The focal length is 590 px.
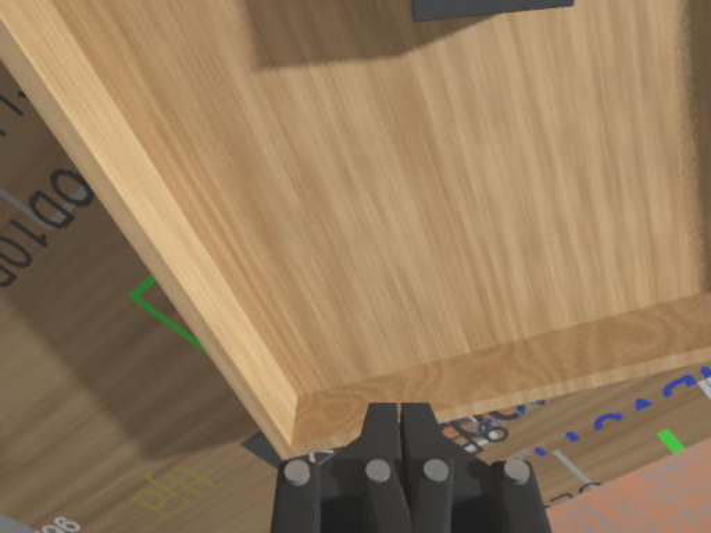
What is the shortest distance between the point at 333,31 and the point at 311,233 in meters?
0.057

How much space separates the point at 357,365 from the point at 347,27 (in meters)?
0.111

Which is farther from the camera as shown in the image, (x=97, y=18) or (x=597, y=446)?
(x=597, y=446)

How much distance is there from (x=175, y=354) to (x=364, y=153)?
101 millimetres

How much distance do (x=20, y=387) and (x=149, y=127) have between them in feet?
0.405

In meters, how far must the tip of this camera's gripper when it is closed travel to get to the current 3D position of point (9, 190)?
0.131

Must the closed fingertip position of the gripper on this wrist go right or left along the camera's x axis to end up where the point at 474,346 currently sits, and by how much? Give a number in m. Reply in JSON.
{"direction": "right", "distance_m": 0.030}

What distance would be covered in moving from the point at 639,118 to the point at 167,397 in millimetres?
180

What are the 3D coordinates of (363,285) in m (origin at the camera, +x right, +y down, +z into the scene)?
(0.002, 0.006, 0.184)

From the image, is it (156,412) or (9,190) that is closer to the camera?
(9,190)

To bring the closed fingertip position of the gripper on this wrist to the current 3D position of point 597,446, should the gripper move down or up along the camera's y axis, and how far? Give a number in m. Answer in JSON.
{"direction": "down", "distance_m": 0.031}

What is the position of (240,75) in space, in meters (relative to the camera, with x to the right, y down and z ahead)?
(-0.029, -0.048, 0.148)

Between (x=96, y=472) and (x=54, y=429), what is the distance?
0.028 metres

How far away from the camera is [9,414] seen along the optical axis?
226mm

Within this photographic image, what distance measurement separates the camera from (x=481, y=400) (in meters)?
0.181

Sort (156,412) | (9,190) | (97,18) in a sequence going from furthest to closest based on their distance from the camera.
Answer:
(156,412) > (9,190) > (97,18)

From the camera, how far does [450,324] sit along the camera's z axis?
19.2 centimetres

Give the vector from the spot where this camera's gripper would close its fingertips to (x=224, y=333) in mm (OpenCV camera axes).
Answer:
(-48, -19, 39)

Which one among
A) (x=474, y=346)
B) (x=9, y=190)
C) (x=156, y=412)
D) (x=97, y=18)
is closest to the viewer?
(x=97, y=18)

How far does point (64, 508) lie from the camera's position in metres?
0.260

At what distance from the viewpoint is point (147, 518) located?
263mm

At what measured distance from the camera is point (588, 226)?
0.170m

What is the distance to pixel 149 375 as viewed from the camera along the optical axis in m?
0.212

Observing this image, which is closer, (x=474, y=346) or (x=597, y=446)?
(x=474, y=346)

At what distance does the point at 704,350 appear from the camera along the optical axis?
0.167 meters

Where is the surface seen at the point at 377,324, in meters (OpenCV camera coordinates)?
(0.007, 0.019, 0.193)

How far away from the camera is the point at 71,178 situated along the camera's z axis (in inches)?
6.63
